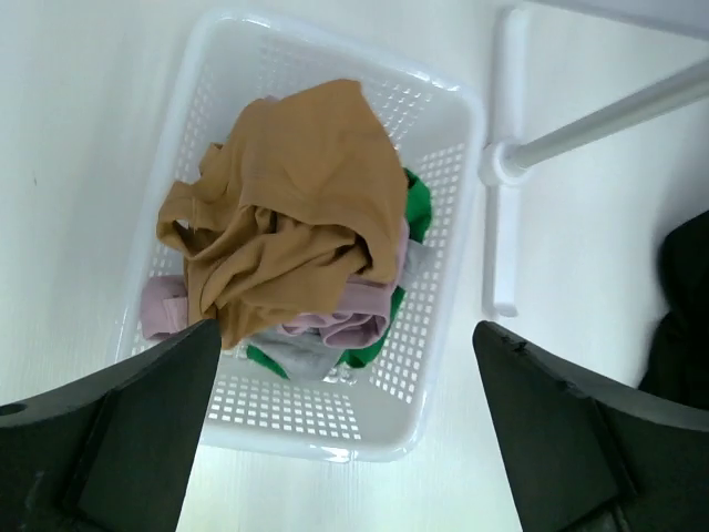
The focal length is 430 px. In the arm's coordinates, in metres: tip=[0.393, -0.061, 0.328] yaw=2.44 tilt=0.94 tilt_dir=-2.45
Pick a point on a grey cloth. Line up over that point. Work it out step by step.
Grey cloth: at (304, 357)
Going straight down, the gripper lands at: (297, 309)
Gap right in the image ≈ 0.017 m
Gap up in the image ≈ -0.047 m
Image right, in the arm's axes = (cos(yaw), sin(yaw)) = (cos(2.44), sin(2.44)) = (-0.764, 0.645)
Image up, in the arm's axes = (-sin(yaw), cos(yaw)) = (-0.645, -0.764)
Move = gap right × image right + gap up × image up = 0.017 × (-0.764, 0.645) + (-0.047) × (-0.645, -0.764) = (0.017, 0.047) m
New position = tip + move = (0.393, -0.061) + (0.017, 0.047) = (0.410, -0.014) m
Distance to move = √(0.017² + 0.047²) = 0.050 m
Already lined up (within 0.02 m)? 0.050 ≥ 0.02, so no
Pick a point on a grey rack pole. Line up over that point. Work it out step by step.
Grey rack pole: at (685, 88)
Going straight down, the gripper lands at: (297, 309)
Gap right in the image ≈ 0.254 m
Gap up in the image ≈ 0.155 m
Image right, in the arm's axes = (cos(yaw), sin(yaw)) = (cos(2.44), sin(2.44)) = (-0.764, 0.645)
Image up, in the arm's axes = (-sin(yaw), cos(yaw)) = (-0.645, -0.764)
Move = gap right × image right + gap up × image up = 0.254 × (-0.764, 0.645) + 0.155 × (-0.645, -0.764) = (-0.294, 0.045) m
New position = tip + move = (0.393, -0.061) + (-0.294, 0.045) = (0.099, -0.016) m
Distance to move = √((-0.294)² + 0.045²) = 0.297 m
Already lined up (within 0.02 m)? 0.297 ≥ 0.02, so no
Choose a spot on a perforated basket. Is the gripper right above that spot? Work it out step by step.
Perforated basket: at (242, 55)
Going straight down, the gripper lands at: (297, 309)
Gap right in the image ≈ -0.045 m
Gap up in the image ≈ 0.220 m
Image right, in the arm's axes = (cos(yaw), sin(yaw)) = (cos(2.44), sin(2.44)) = (-0.764, 0.645)
Image up, in the arm's axes = (-sin(yaw), cos(yaw)) = (-0.645, -0.764)
Move = gap right × image right + gap up × image up = -0.045 × (-0.764, 0.645) + 0.220 × (-0.645, -0.764) = (-0.108, -0.197) m
New position = tip + move = (0.393, -0.061) + (-0.108, -0.197) = (0.285, -0.258) m
Distance to move = √((-0.108)² + (-0.197)²) = 0.225 m
Lined up (within 0.02 m)? 0.225 ≥ 0.02, so no
